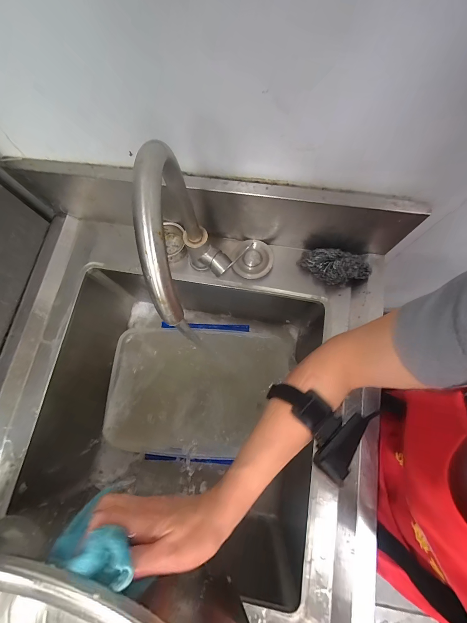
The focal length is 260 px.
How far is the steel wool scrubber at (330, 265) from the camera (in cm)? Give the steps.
Opposite edges: (298, 266), (370, 266)
Real size ≈ 13.8 cm
Size in the image = 370 - 298 = 72 px
Distance = focal length · real size / size in the image = 260 · 13.8 / 72 = 49.8 cm
